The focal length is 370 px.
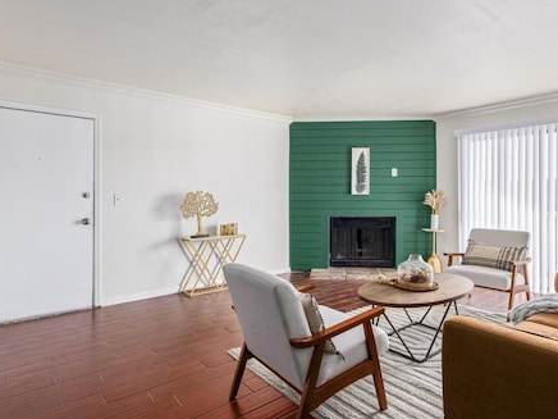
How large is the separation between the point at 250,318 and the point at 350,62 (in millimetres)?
2371

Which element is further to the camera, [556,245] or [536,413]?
[556,245]

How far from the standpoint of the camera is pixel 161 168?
4519mm

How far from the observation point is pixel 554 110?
4.09 metres

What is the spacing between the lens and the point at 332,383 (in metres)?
1.85

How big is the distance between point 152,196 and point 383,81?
9.57 feet

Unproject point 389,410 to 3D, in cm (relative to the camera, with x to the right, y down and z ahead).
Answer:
(61, 110, 201)

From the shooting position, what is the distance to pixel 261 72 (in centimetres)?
356

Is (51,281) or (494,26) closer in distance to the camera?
(494,26)

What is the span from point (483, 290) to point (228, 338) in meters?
3.19

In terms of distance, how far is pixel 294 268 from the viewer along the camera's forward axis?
226 inches

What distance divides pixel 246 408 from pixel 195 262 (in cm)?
275

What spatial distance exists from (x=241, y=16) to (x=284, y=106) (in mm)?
2557

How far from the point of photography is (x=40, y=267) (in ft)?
12.5

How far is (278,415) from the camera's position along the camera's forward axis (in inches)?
81.5

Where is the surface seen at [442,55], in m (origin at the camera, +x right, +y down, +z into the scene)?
(1.40, -1.31, 2.99)

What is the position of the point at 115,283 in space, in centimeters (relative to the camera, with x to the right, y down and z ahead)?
(-177, 81, 425)

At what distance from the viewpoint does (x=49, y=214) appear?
384 centimetres

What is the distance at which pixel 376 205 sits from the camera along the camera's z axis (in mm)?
5497

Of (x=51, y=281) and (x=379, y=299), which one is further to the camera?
(x=51, y=281)

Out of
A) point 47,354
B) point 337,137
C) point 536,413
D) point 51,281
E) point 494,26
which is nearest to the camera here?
point 536,413

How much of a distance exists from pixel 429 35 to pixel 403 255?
3.50 m

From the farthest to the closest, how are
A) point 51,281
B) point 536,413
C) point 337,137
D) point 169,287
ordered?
point 337,137 → point 169,287 → point 51,281 → point 536,413
